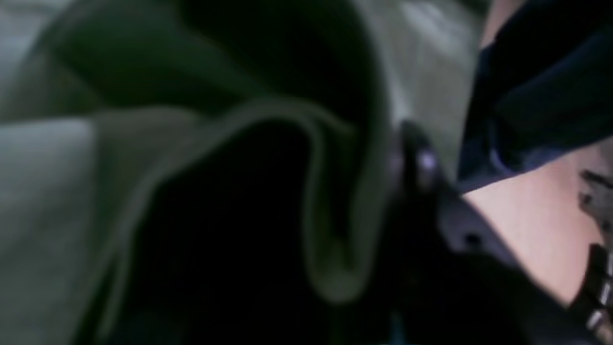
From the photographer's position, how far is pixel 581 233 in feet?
5.574

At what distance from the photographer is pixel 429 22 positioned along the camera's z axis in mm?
238

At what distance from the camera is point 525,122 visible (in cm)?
83.2

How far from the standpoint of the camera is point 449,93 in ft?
0.766

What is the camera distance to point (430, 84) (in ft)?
0.748

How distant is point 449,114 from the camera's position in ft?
0.756

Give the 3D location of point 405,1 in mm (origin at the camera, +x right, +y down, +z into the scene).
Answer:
(45, -76, 234)

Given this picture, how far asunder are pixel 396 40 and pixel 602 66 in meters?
0.623

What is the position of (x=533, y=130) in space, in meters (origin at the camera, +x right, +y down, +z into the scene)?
(0.374, -0.069, 0.830)

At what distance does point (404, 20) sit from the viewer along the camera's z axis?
230 mm

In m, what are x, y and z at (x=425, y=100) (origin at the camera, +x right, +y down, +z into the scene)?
(0.052, -0.031, 0.224)

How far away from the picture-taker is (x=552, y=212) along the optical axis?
5.342 ft

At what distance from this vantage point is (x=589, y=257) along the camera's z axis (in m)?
1.688
